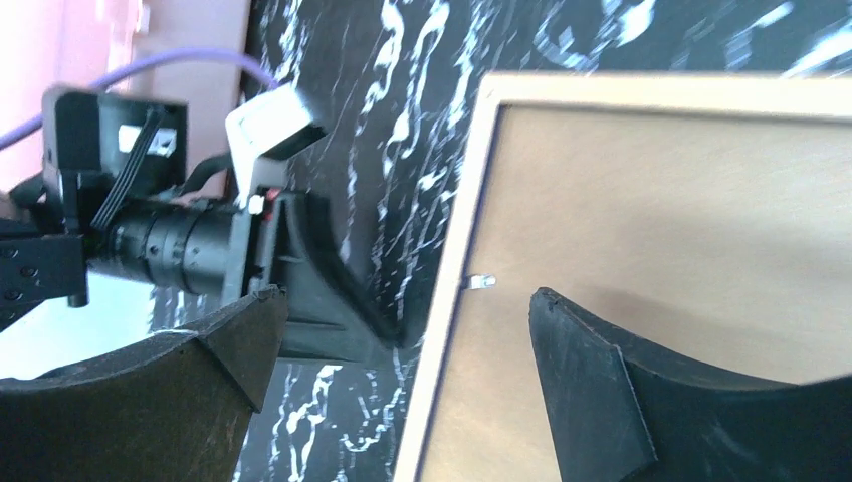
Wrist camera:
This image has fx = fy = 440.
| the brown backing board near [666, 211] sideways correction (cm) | right 12.1 |
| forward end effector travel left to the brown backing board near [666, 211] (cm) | 5.8 |
